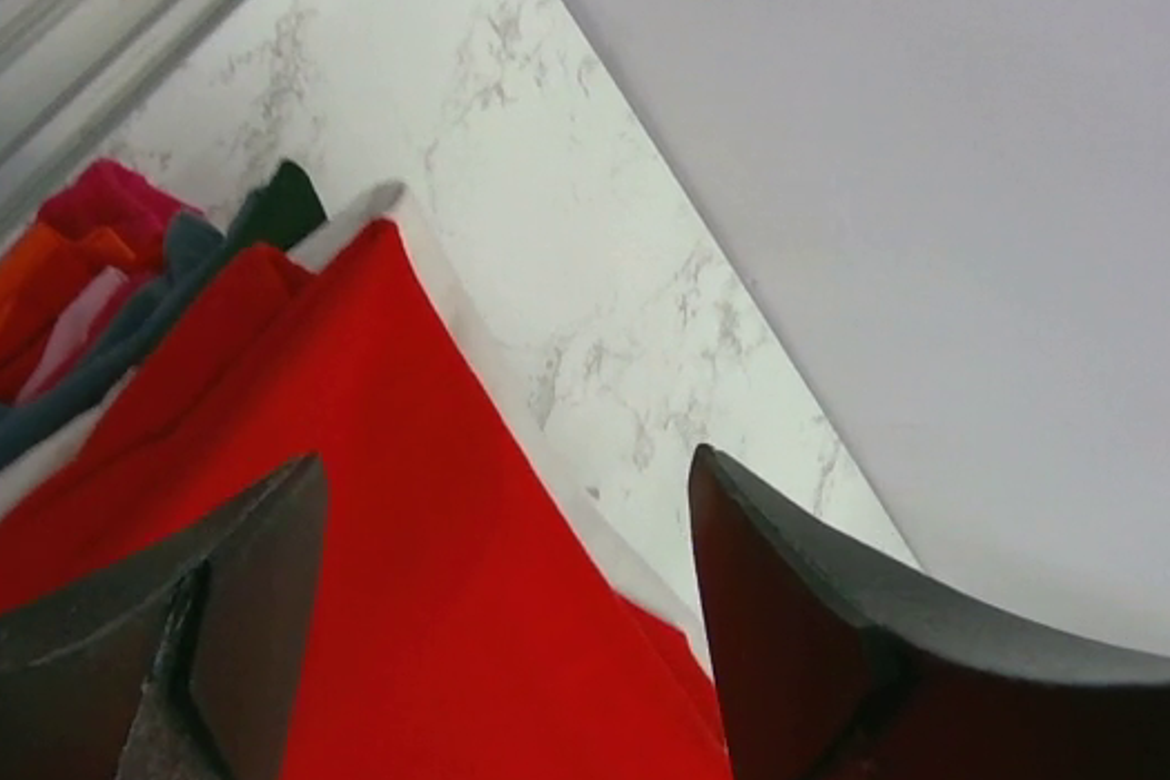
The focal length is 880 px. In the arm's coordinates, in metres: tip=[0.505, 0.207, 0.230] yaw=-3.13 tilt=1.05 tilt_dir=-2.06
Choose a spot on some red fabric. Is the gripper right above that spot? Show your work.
Red fabric: at (493, 732)
Going straight down, the gripper lands at: (123, 404)
Gap right in the image ≈ 0.056 m
Gap up in the image ≈ -0.087 m
Image right, in the arm's axes = (cos(yaw), sin(yaw)) = (cos(-3.13), sin(-3.13)) = (-1.000, -0.012)
Image up, in the arm's axes = (-sin(yaw), cos(yaw)) = (0.012, -1.000)
Move = gap right × image right + gap up × image up = 0.056 × (-1.000, -0.012) + (-0.087) × (0.012, -1.000) = (-0.057, 0.086) m
Goal = tip + move = (0.505, 0.207) + (-0.057, 0.086) = (0.448, 0.293) m
Length of the move = √((-0.057)² + 0.086²) = 0.103 m
Lined up (within 0.02 m)? 0.103 ≥ 0.02, so no
